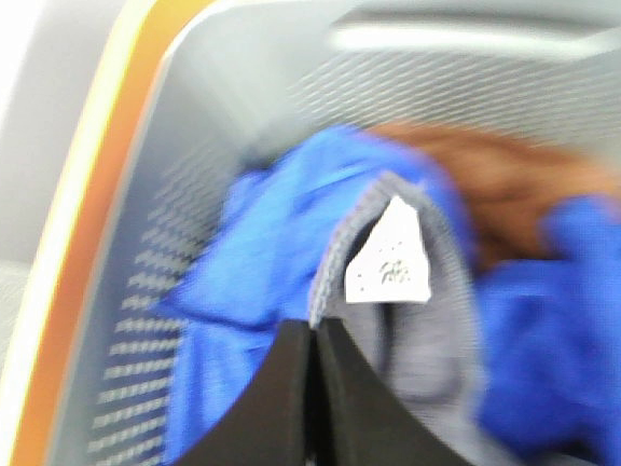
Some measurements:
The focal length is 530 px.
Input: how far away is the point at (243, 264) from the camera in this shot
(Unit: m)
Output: Approximately 0.302 m.
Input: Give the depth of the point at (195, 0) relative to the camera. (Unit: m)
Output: Approximately 0.227 m.
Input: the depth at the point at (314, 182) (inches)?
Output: Approximately 12.1 in.
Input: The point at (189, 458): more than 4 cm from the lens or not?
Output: Yes.
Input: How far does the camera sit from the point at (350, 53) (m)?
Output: Approximately 0.249 m.
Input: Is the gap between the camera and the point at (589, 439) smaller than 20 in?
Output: Yes.
